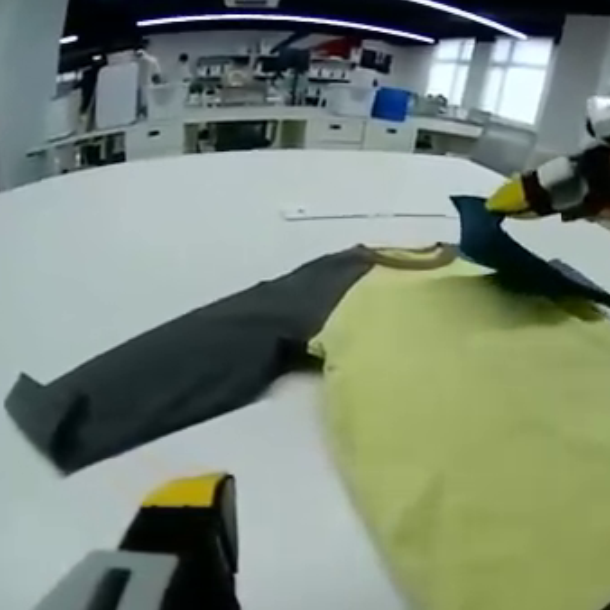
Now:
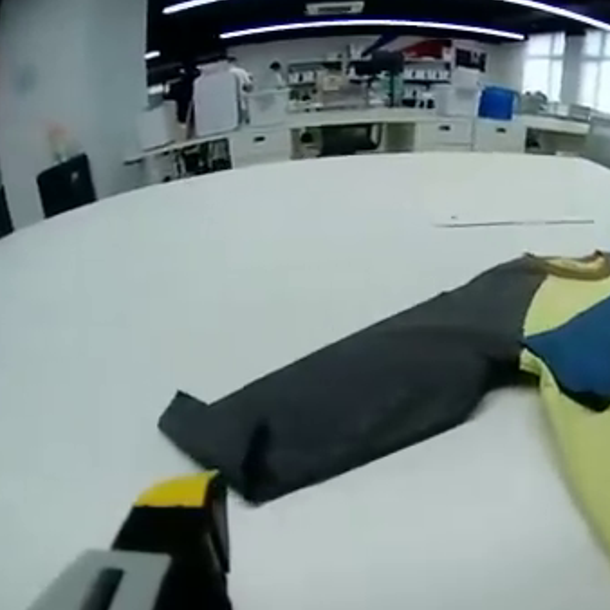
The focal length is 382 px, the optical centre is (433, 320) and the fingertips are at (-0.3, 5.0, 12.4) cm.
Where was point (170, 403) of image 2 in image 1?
[14, 384]
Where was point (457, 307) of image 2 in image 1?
[271, 295]
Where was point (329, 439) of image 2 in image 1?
[127, 416]
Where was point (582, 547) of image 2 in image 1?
[348, 536]
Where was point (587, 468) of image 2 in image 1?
[363, 455]
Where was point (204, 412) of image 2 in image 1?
[39, 392]
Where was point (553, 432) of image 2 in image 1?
[328, 416]
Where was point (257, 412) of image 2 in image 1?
[77, 392]
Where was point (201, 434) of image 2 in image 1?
[33, 412]
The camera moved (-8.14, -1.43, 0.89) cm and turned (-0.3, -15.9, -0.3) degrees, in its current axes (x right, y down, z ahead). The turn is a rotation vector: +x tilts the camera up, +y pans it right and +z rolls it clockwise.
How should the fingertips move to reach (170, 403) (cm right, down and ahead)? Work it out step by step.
In image 1: (14, 384)
Lens distortion: too large to triangulate
Depth by eye ≈ 24.7 cm
Right of the camera ≈ -21.0 cm
Down from the camera ≈ 6.6 cm
Offset = (right, down, depth) - fingertips = (-21.0, 6.6, 24.7) - (-0.3, 5.0, 12.4) = (-20.7, 1.6, 12.3) cm
Between the fingers? no
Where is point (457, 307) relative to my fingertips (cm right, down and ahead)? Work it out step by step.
In image 1: (271, 295)
Lens distortion: too large to triangulate
Depth by eye ≈ 37.3 cm
Right of the camera = (x - centre x) · depth / focal length = (457 - 433) · 37.3 / 382 = 2.3 cm
Down from the camera = (y - centre y) · depth / focal length = (307 - 320) · 37.3 / 382 = -1.3 cm
Offset = (right, down, depth) - fingertips = (2.3, -1.3, 37.3) - (-0.3, 5.0, 12.4) = (2.6, -6.3, 24.9) cm
Between the fingers? no
